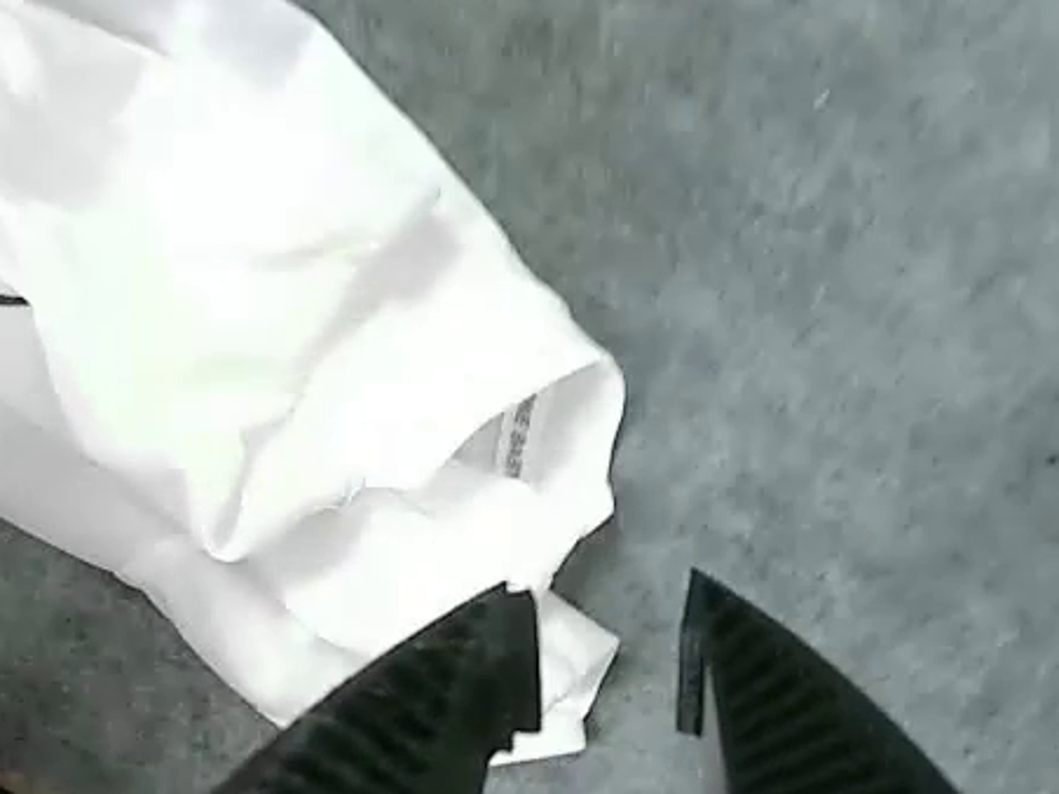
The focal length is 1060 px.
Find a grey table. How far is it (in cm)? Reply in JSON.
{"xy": [996, 256], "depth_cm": 24.5}
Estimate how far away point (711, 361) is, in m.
0.251
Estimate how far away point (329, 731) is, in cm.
10.2
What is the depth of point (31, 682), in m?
0.270
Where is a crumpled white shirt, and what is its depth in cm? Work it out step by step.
Pixel: (223, 305)
Edges: (67, 550), (390, 104)
Span in pixels = sqrt((390 - 67)^2 + (550 - 104)^2) = 551 px
True span ≈ 13.4 cm
Depth = focal length * true span / span in pixels = 1060 * 13.4 / 551 = 25.8 cm
